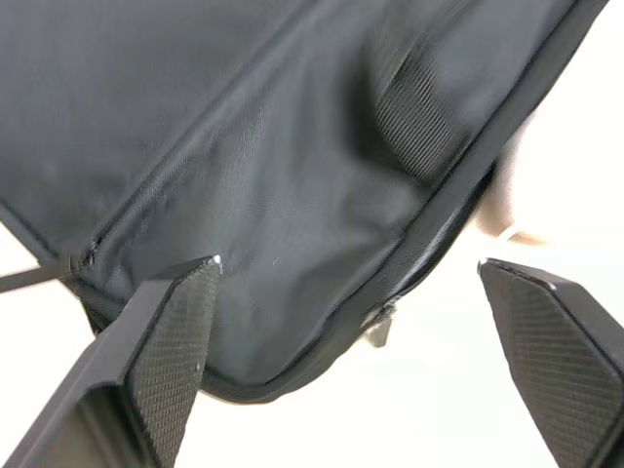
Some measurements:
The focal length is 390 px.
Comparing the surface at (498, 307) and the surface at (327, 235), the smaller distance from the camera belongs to the surface at (498, 307).
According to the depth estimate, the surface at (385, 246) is 0.167 metres from the camera.
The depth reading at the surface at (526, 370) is 0.082 metres.
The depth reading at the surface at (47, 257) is 0.164 metres.
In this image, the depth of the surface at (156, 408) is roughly 0.064 metres.
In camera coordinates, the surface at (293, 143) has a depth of 0.181 metres.
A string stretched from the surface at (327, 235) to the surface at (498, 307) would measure 0.087 metres.
